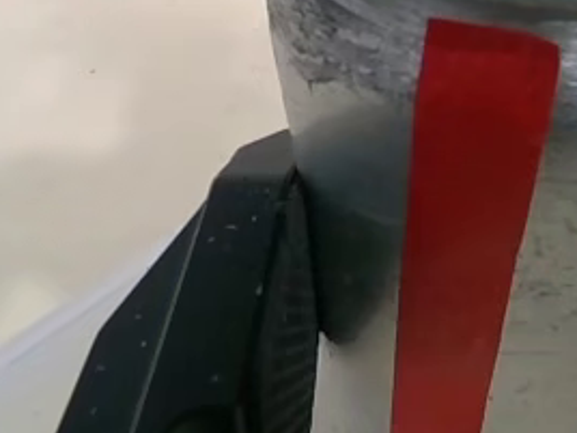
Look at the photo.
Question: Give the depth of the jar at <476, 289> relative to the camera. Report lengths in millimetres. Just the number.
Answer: 70

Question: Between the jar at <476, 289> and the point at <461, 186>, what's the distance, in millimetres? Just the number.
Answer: 11

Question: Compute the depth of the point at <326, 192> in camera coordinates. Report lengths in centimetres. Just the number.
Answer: 7.4

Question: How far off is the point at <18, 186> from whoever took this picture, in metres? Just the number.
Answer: 0.365

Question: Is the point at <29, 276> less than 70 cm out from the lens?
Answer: yes

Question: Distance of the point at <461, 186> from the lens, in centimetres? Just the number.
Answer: 6.4

